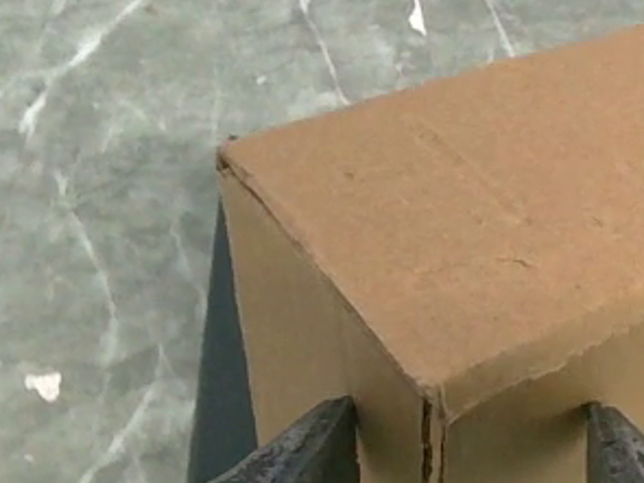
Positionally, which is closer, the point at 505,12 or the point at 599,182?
the point at 599,182

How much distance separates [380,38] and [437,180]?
34.0 cm

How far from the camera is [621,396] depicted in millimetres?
141

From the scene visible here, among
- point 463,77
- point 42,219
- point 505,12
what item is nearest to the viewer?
point 463,77

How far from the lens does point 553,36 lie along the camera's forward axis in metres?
0.506

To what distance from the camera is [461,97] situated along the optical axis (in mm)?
168

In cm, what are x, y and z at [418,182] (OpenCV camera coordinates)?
(1.6, -0.9, 15.1)

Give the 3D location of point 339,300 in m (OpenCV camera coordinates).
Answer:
(0.003, 0.008, 0.135)

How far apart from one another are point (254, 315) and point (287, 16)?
326 millimetres

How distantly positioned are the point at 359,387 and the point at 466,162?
4.2cm

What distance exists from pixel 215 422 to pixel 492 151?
0.726 feet

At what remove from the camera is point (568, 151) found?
155 mm

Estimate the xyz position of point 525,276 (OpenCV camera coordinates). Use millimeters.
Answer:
(30, 5, 135)

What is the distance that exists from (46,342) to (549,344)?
0.929ft

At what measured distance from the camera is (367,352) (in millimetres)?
131

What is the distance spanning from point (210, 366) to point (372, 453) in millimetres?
225

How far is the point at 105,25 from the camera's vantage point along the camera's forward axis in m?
0.447

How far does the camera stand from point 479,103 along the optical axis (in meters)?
0.166

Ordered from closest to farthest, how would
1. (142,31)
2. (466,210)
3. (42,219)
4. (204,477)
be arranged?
(466,210)
(204,477)
(42,219)
(142,31)

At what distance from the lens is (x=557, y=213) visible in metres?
0.144

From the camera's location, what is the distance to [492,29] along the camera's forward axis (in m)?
0.498

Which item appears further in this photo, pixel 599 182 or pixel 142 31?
pixel 142 31

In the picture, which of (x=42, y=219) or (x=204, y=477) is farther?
(x=42, y=219)
